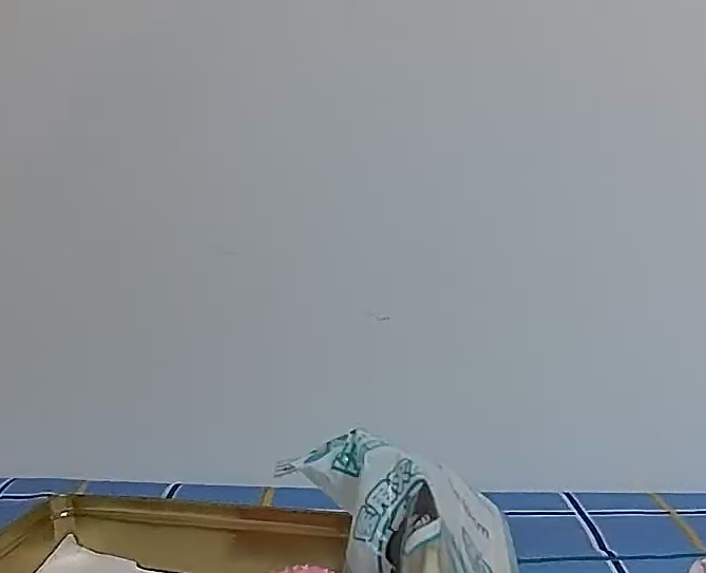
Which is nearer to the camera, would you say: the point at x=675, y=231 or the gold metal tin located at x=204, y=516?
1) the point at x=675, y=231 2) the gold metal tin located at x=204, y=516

2)

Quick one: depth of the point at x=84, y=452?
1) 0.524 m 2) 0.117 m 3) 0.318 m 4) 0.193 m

1)

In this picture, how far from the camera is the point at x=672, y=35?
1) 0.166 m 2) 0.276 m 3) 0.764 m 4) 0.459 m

4)

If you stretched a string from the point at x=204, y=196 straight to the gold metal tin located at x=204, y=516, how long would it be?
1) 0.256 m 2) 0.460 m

1)

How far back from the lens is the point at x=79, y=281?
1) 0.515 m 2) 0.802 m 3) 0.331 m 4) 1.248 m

1)

